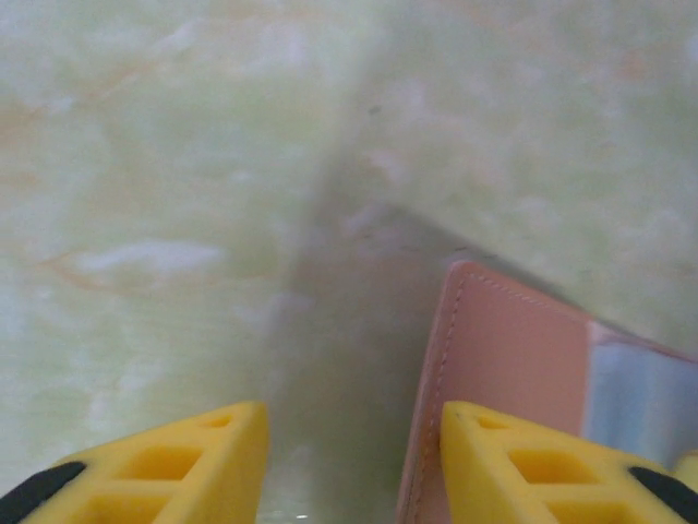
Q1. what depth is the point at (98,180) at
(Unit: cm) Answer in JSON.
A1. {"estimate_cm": 9.5}

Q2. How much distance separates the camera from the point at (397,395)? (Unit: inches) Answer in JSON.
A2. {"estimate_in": 4.6}

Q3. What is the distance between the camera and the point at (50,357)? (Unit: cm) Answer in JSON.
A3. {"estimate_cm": 9.0}

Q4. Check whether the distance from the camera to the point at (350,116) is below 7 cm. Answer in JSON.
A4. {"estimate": false}

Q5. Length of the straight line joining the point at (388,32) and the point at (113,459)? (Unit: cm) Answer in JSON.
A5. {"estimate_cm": 12.2}

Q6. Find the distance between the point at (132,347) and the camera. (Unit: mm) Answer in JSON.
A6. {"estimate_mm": 96}

